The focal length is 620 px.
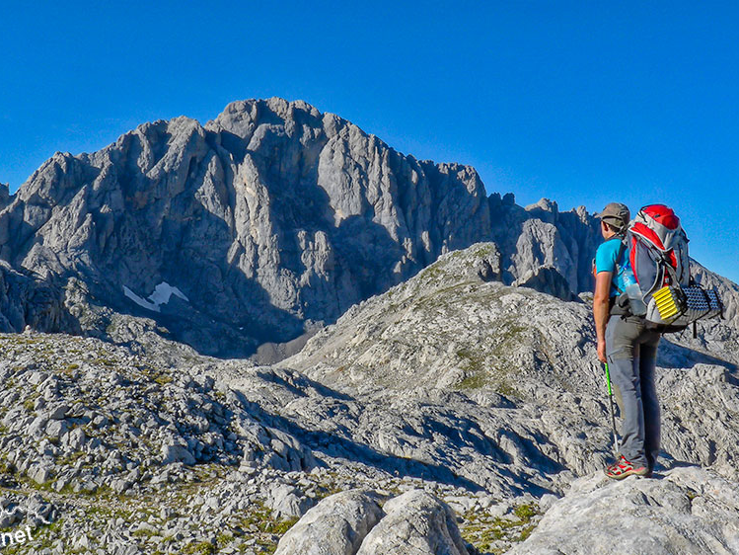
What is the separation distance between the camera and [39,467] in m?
13.8

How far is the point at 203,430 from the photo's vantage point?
659 inches

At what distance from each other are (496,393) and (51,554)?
46.4 meters

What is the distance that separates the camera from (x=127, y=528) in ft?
36.7

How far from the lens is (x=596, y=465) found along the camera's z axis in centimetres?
4301

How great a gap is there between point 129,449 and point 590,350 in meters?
56.1

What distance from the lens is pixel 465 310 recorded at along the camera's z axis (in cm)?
7561

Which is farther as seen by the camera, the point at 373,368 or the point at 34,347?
the point at 373,368

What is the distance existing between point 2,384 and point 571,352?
182ft

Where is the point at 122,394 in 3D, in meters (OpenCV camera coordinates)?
(-6.99, 3.32, 17.31)

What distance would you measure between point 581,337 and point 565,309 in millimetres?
5984

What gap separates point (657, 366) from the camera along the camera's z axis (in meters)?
65.3

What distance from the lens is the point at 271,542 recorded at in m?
10.4

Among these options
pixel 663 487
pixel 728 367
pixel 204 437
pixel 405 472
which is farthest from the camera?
pixel 728 367

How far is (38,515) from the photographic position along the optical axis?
1156 centimetres

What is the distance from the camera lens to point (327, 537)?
8465mm

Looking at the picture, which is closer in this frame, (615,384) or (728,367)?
(615,384)

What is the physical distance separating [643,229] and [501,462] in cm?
2983

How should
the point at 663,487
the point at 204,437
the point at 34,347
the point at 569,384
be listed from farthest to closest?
1. the point at 569,384
2. the point at 34,347
3. the point at 204,437
4. the point at 663,487

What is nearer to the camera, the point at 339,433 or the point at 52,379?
the point at 52,379

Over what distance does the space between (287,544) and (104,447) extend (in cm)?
802

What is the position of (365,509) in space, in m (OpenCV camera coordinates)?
(-0.06, 3.38, 9.09)

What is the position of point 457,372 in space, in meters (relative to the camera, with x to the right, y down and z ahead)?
(8.51, 9.29, 61.13)
